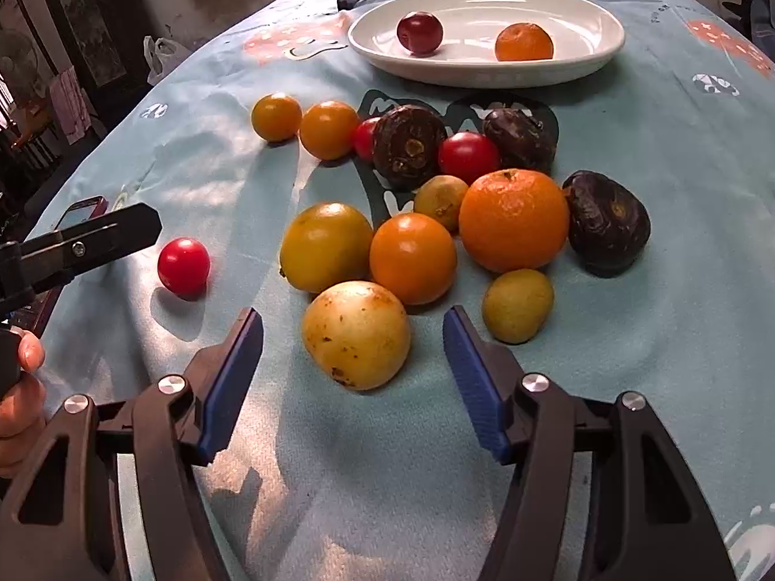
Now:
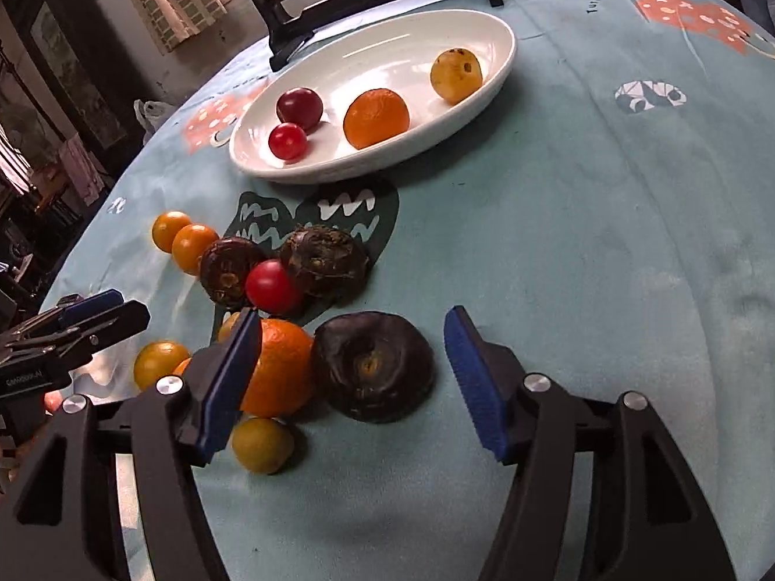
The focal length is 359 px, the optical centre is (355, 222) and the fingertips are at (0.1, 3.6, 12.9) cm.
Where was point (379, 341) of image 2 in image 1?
[617, 193]
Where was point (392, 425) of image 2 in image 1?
[621, 277]
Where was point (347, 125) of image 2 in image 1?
[499, 45]
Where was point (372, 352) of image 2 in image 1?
[614, 201]
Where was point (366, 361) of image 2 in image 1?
[613, 206]
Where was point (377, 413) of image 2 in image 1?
[624, 254]
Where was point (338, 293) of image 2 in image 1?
[544, 166]
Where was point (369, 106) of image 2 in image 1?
[527, 33]
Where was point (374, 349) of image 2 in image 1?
[615, 199]
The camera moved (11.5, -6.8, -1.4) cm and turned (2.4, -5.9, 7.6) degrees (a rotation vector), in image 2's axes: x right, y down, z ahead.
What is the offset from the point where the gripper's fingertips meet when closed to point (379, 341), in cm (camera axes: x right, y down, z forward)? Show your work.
Same point in image 1: (617, 193)
Lens distortion: too large to triangulate
Depth ≈ 12.8 cm
Right of the camera ≈ 0.9 cm
Down from the camera ≈ 4.4 cm
From the fingertips = (right, down, depth) - fingertips = (0.9, 4.4, 12.8) - (0.1, 3.6, 12.9) = (0.8, 0.8, -0.1) cm
Between the fingers? yes
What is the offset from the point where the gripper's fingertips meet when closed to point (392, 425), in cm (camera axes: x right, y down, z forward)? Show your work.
Same point in image 1: (621, 277)
Lens distortion: too large to triangulate
Depth ≈ 12.3 cm
Right of the camera ≈ 1.4 cm
Down from the camera ≈ 7.9 cm
From the fingertips = (right, down, depth) - fingertips = (1.4, 7.9, 12.3) - (0.1, 3.6, 12.9) = (1.3, 4.3, -0.6) cm
Between the fingers? no
